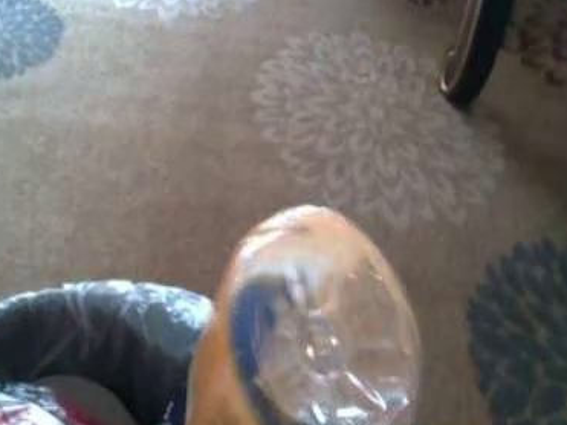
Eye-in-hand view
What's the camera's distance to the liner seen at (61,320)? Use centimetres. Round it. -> That's 25 cm.
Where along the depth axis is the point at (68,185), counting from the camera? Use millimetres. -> Somewhere near 705 mm.
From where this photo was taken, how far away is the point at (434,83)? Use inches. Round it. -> Close to 39 in.
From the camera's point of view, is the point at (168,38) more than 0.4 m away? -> Yes.
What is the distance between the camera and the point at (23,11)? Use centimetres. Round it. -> Roughly 97 cm.
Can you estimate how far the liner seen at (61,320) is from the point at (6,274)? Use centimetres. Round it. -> About 42 cm.
